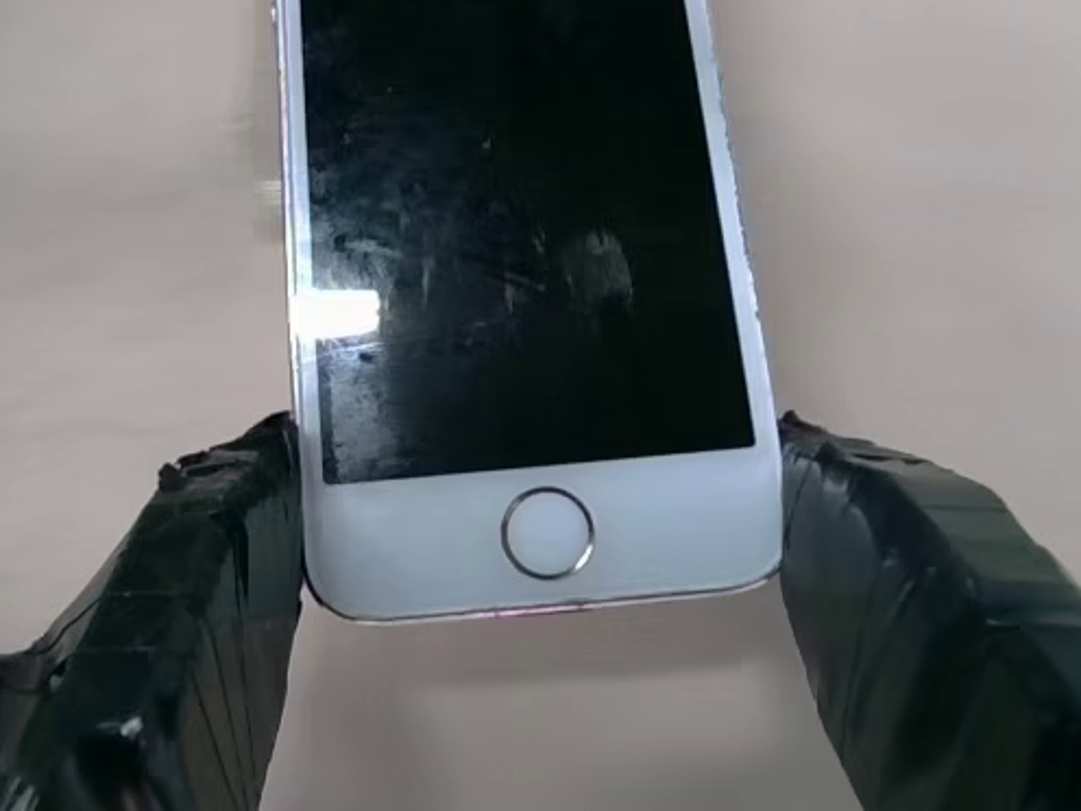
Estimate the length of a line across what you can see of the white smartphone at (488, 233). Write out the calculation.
True span ~ 5.3 cm
Opposite edges: (289, 248), (737, 216)
Span in the image = sqrt((737 - 289)**2 + (248 - 216)**2) = 449 px
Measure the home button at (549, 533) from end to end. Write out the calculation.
True span ~ 1.0 cm
Opposite edges: (502, 533), (593, 533)
Span in the image = 593 - 502 = 91 px
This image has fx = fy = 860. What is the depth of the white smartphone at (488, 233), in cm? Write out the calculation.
Depth = focal length * true span / span in the image = 860 * 5.3 / 449 = 10.2 cm
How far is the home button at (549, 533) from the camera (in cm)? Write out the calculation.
Depth = focal length * true span / span in the image = 860 * 1.0 / 91 = 9.5 cm
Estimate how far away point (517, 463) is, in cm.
9.6
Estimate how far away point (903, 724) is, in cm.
6.9
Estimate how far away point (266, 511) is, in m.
0.084
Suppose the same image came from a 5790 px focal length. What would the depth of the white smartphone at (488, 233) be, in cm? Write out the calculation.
Depth = focal length * true span / span in the image = 5790 * 5.3 / 449 = 68.3 cm
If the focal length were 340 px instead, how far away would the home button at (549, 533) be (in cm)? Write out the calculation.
Depth = focal length * true span / span in the image = 340 * 1.0 / 91 = 3.7 cm
